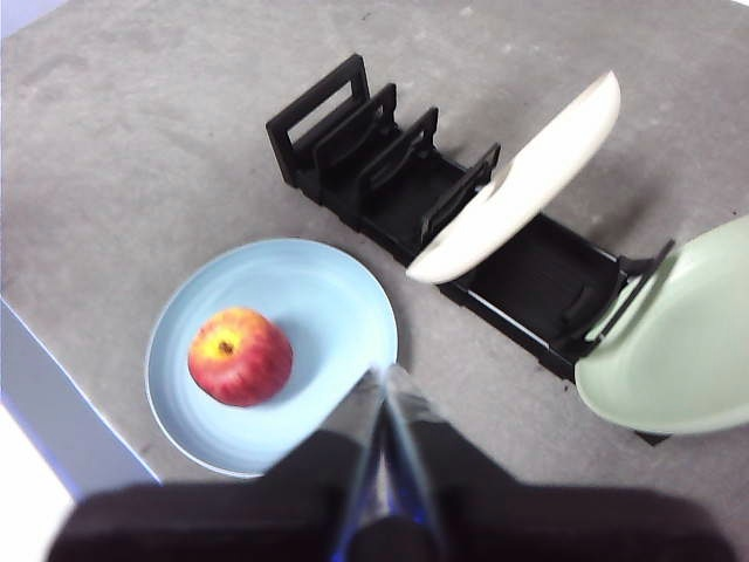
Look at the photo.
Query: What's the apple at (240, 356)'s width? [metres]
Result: 0.072 m
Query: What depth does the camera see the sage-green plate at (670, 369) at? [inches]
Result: 14.0 in
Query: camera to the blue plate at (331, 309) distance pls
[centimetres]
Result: 45.0 cm
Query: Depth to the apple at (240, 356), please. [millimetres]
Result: 366 mm
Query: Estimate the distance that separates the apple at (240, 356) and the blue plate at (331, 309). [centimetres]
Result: 10.4 cm
